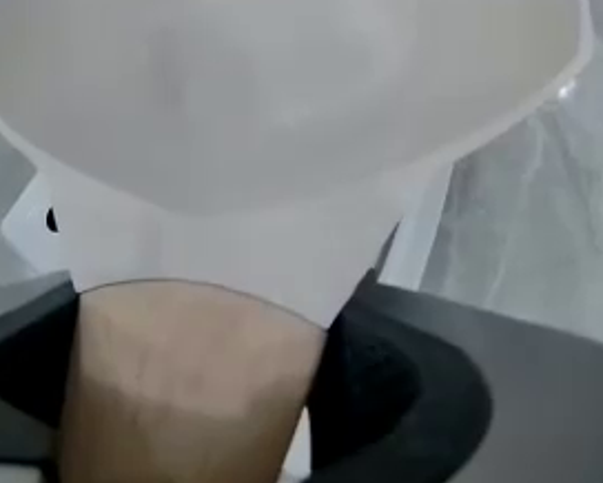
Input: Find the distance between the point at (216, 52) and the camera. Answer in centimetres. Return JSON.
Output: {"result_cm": 15.0}
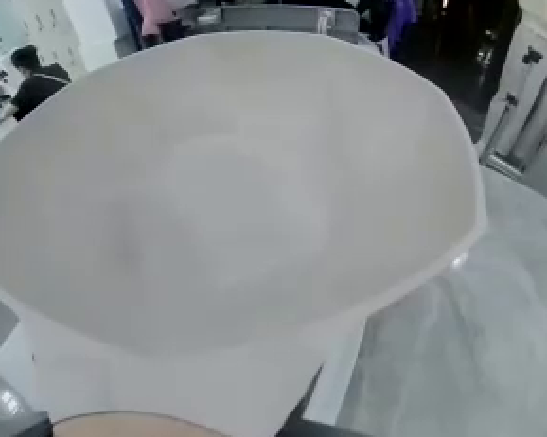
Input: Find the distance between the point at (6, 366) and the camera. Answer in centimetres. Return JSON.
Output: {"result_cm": 14.1}
